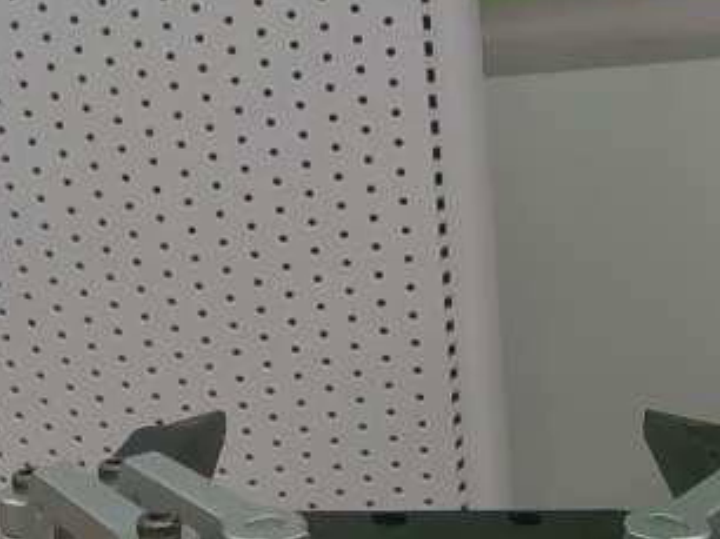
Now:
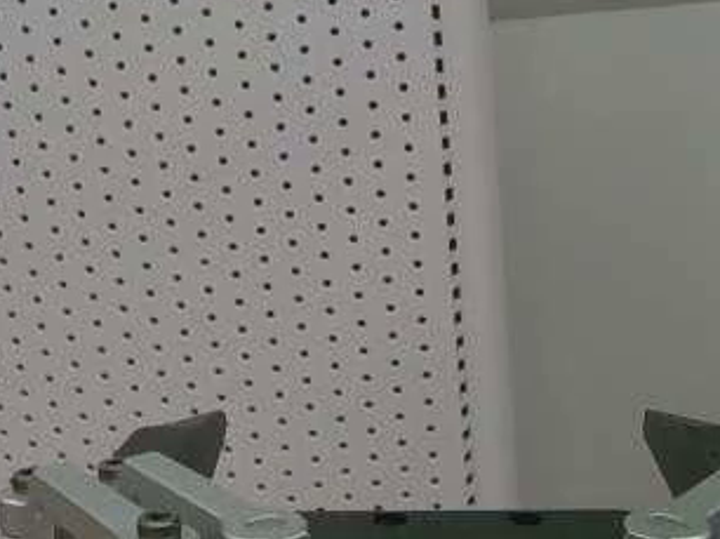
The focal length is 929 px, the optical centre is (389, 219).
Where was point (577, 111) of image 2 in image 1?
[572, 166]
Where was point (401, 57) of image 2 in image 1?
[401, 172]
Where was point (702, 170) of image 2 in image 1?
[695, 224]
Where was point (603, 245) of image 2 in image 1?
[598, 297]
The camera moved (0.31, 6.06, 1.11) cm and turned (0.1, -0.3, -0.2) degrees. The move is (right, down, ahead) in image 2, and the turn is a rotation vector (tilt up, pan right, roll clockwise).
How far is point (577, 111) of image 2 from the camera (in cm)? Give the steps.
Same point in image 1: (572, 166)
Lens distortion: small
With the camera's turn undone = (572, 166) rotated by (-0.1, 0.3, 0.2) degrees = (577, 168)
Shift in y = 168 - 111 = 57 px
Pixels from centre = 168 - 219 = -51 px
Depth = (focal length × move down - pixels from centre × move ahead) / shift = (929 × 6.06 - (-51) × 1.11) / 57 = (5629.74 - (-56.61)) / 57 = 5686.35 / 57 = 99.8 cm
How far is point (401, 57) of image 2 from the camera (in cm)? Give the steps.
Same point in image 1: (401, 172)
Lens distortion: small
With the camera's turn undone = (401, 172) rotated by (-0.1, 0.3, 0.2) degrees = (406, 174)
Shift in y = 174 - 57 = 117 px
Pixels from centre = 174 - 219 = -45 px
Depth = (focal length × move down - pixels from centre × move ahead) / shift = (929 × 6.06 - (-45) × 1.11) / 117 = (5629.74 - (-49.95)) / 117 = 5679.69 / 117 = 48.5 cm
